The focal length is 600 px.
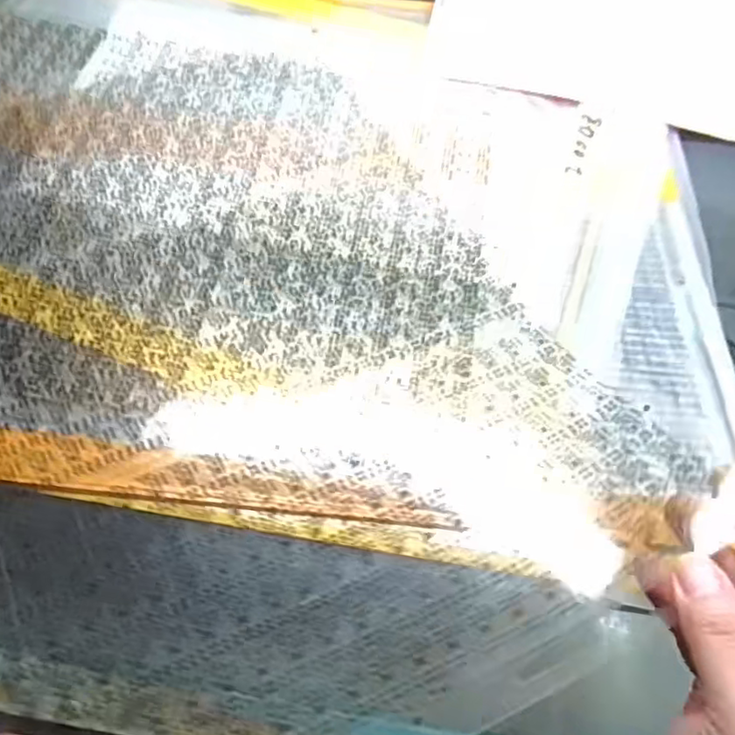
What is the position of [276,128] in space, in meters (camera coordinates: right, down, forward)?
(-0.063, -0.154, 0.403)

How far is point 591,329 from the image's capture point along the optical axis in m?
0.346

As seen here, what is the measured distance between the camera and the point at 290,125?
40.7 cm

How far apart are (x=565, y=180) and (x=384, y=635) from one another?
30.5 centimetres

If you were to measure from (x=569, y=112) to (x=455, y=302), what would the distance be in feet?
0.651

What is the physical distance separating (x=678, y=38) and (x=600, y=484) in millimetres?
398

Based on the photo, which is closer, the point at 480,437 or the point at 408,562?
the point at 408,562

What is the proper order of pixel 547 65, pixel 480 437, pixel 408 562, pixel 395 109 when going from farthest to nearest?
pixel 547 65
pixel 395 109
pixel 480 437
pixel 408 562

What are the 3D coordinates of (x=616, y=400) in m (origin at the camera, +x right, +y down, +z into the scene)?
(0.113, 0.018, 0.302)

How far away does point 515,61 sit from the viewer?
474 mm

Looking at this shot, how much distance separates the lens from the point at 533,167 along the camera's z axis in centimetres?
41.5

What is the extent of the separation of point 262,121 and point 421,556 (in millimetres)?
298

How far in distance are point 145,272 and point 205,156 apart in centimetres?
10.0

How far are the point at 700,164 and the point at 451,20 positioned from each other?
45.9 centimetres

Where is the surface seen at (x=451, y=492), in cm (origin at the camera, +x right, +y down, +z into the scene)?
(3.6, 5.9, 28.0)

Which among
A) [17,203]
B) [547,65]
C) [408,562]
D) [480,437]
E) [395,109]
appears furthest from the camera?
[547,65]

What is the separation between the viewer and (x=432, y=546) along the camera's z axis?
266 mm

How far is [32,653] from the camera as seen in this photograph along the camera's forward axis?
8.47 inches

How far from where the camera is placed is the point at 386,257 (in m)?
0.355

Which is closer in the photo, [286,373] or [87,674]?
[87,674]

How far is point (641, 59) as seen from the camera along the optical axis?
0.496m

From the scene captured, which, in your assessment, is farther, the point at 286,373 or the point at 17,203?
the point at 17,203

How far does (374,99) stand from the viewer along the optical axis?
0.435 meters
